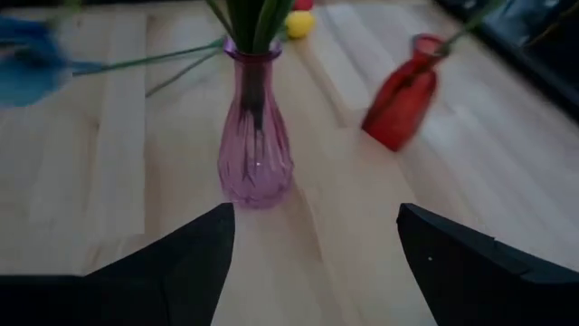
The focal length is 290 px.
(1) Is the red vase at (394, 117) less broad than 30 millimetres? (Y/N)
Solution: N
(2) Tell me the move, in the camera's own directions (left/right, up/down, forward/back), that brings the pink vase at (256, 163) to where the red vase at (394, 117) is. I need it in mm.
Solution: right by 134 millimetres / up by 48 millimetres / forward by 69 millimetres
